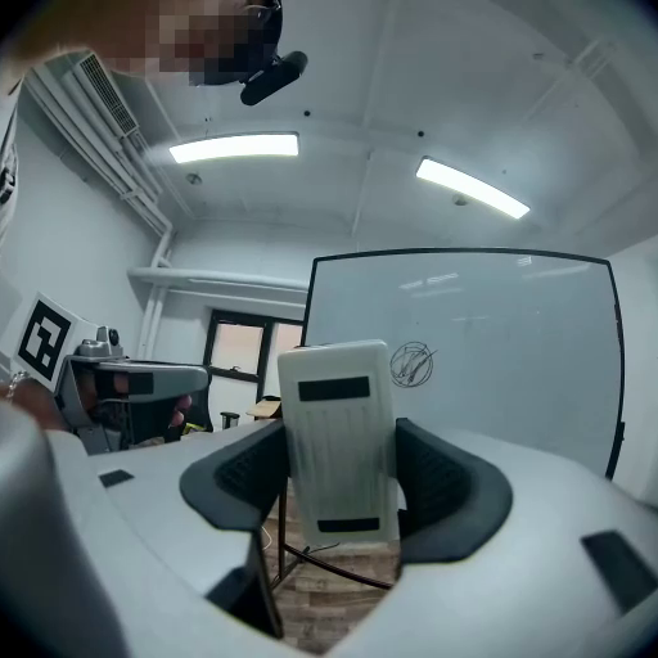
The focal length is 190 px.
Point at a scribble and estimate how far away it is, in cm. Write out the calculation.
Position in the image: (411, 364)
Endpoints: (411, 341), (411, 387)
Apparent span = 387 - 341 = 46 px
Physical span ≈ 14.2 cm
Depth = focal length * physical span / apparent span = 190 * 14.2 / 46 = 58.7 cm
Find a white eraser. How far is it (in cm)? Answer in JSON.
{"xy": [333, 426], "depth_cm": 8.2}
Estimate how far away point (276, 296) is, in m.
2.188
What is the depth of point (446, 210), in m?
2.068
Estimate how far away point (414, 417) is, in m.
0.531
